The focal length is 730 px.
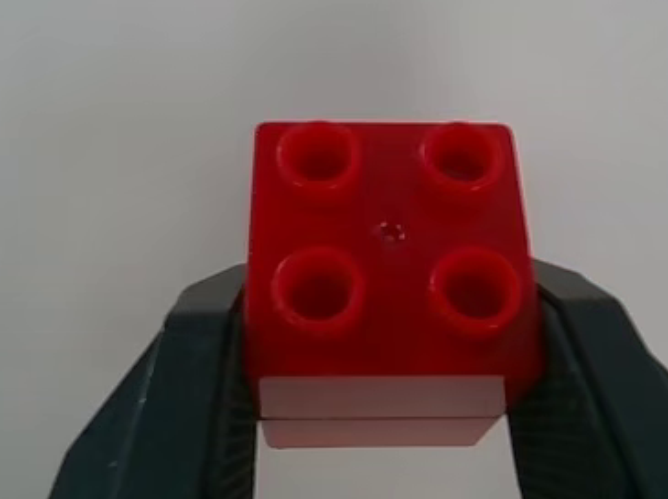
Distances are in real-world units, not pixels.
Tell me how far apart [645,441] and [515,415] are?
0.078 feet

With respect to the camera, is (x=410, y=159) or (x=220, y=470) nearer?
(x=220, y=470)

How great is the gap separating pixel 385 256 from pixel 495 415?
0.025 m

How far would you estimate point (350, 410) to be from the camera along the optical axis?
3.37 inches

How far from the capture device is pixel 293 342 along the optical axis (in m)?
0.077

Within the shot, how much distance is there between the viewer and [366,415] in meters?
0.088

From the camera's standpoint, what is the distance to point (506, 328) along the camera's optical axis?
0.075 metres

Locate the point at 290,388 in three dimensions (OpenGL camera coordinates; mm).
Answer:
(-5, -15, -79)

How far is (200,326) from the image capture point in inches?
2.90

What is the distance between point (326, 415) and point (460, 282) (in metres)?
0.024

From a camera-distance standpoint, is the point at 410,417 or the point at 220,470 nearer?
the point at 220,470

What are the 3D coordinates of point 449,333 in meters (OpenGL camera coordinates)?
(0.012, -0.009, -0.076)

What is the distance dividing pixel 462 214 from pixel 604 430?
2.9 centimetres

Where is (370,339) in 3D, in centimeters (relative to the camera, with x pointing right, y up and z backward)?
(0.4, -0.9, -7.6)

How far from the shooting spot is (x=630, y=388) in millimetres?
65

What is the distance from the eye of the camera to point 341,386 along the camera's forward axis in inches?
3.07

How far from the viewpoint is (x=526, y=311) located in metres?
0.077

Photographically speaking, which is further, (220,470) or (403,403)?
(403,403)

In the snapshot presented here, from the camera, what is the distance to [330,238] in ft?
0.264
